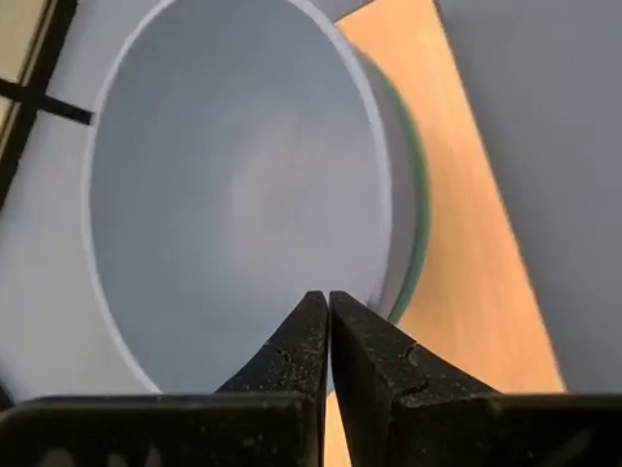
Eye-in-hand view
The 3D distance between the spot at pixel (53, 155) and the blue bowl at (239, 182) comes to 25 cm.
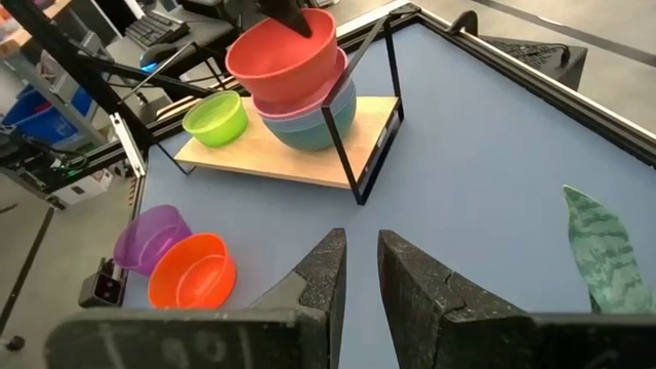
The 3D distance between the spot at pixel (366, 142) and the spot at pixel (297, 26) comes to 19 cm.
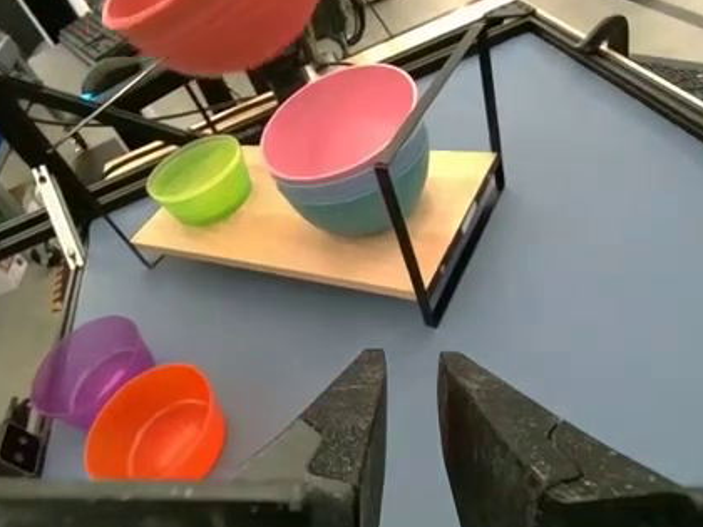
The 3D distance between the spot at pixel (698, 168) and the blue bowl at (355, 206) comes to 33 cm.
